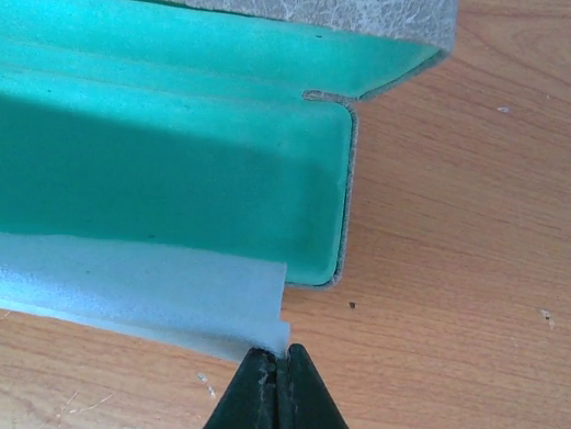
Depth-wise, pixel (x=552, y=55) exceeds pixel (x=40, y=351) by 37 millimeters.
Between pixel (x=76, y=296) and pixel (x=247, y=108), the one more in the foreground is pixel (x=76, y=296).
Pixel (x=40, y=372) lies at roughly 143 millimeters from the camera.
The estimated depth of pixel (x=324, y=154) from the camera is 152 millimeters.
The camera's distance to pixel (x=457, y=93) comes out to 173 millimeters.
